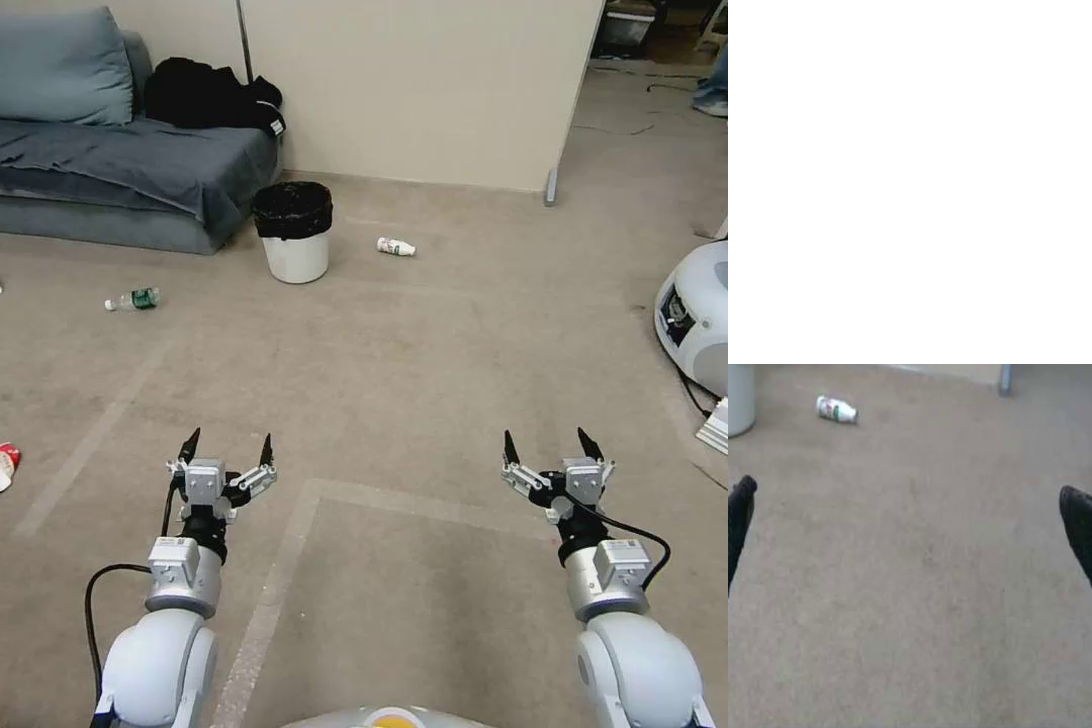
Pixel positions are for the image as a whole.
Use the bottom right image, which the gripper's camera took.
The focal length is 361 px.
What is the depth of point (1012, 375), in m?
1.79
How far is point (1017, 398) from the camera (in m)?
1.53
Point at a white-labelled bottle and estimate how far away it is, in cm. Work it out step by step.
Location: (836, 409)
Edges: (815, 404), (858, 416)
Size in the image = sqrt((858 - 815)^2 + (416 - 404)^2) = 45 px
Physical size ≈ 14.4 cm
Depth = focal length * physical size / size in the image = 361 * 14.4 / 45 = 115.5 cm
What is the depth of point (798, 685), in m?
0.49
